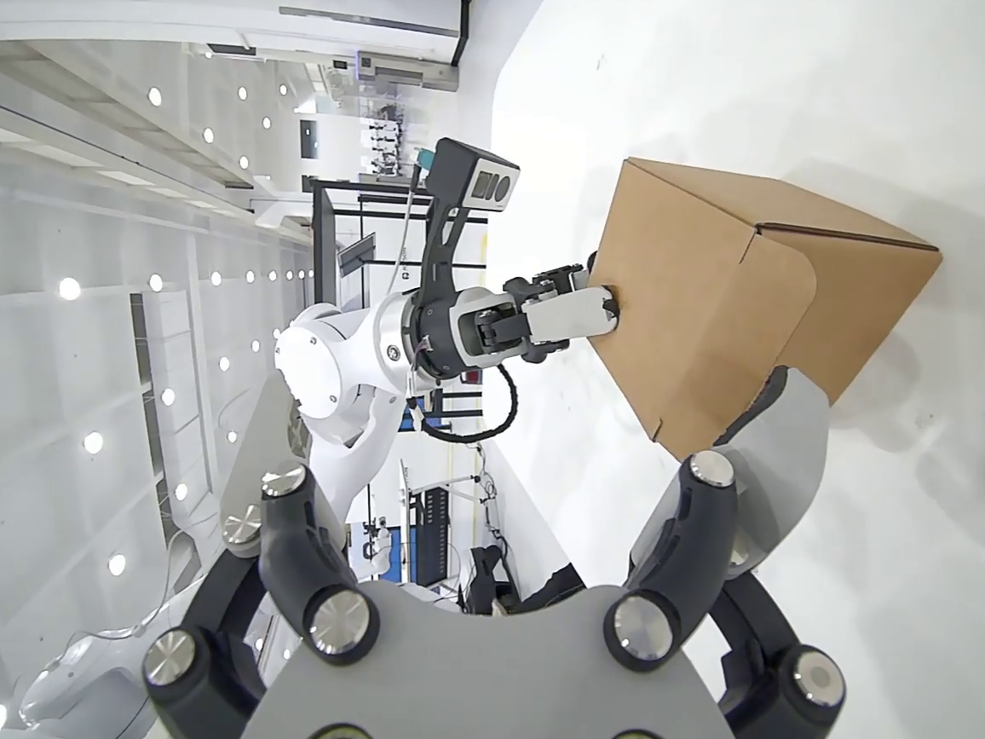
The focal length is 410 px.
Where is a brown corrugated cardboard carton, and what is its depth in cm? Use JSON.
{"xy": [734, 276], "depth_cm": 11.8}
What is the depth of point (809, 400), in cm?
8.4
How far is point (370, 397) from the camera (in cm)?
31.8
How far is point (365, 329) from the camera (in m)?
0.283
